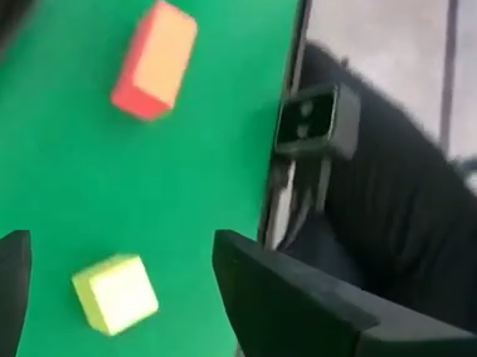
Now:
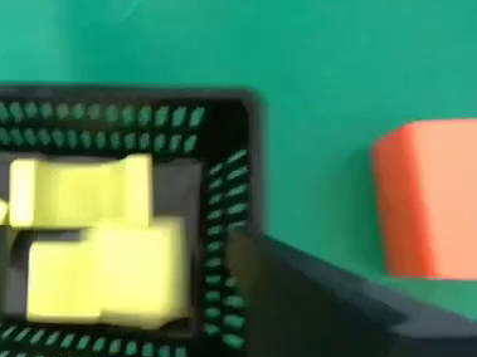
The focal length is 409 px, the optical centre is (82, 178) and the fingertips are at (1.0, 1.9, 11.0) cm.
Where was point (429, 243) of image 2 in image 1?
[135, 73]
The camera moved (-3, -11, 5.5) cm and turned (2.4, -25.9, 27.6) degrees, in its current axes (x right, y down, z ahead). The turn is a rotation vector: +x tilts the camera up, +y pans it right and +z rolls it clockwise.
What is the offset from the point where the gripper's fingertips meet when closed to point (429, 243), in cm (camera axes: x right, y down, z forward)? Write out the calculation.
Same point in image 1: (135, 73)
Lens distortion: small
With the camera's turn undone = (135, 73) rotated by (-2.4, 25.9, -27.6) degrees = (276, 15)
Parallax in y = 15 - 243 = -228 px
Pixels from centre = 15 - 178 = -163 px
Depth = (focal length * move down - pixels from centre * move ahead) / parallax = (409 * (-11) - (-163) * 5.5) / (-228) = (-4499 - (-896.5)) / (-228) = -3602.5 / (-228) = 15.8 cm
Right of the camera ≈ 13.6 cm
Down from the camera ≈ 2.6 cm
Offset = (right, down, depth) - fingertips = (13.6, 2.6, 15.8) - (1.0, 1.9, 11.0) = (12.6, 0.7, 4.8) cm
Would the fingertips close on that exact spot? no
